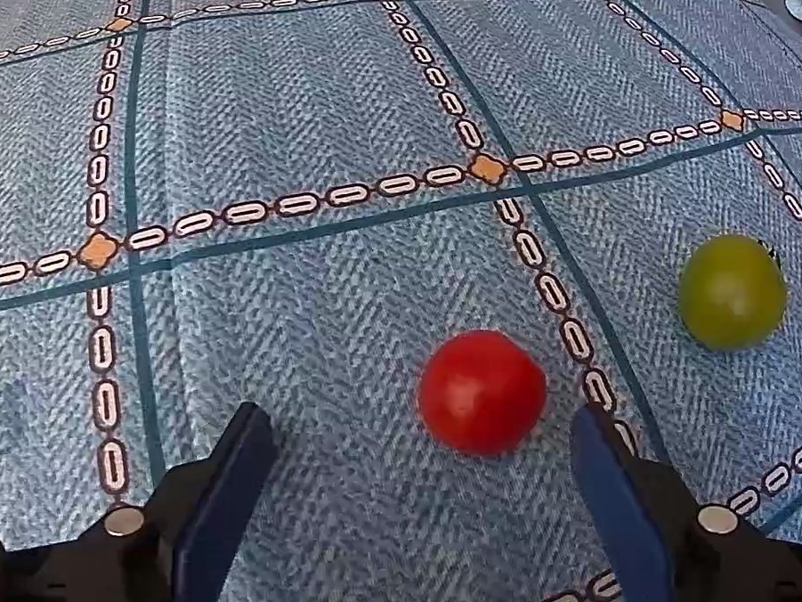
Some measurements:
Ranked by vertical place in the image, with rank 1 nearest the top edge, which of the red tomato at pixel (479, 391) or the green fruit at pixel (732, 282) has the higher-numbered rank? the red tomato
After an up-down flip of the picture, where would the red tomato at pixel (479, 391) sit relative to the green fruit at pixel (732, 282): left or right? left
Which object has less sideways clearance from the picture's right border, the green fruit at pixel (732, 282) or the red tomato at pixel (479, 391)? the green fruit
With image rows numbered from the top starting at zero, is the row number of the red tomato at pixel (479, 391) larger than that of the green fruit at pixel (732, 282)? yes
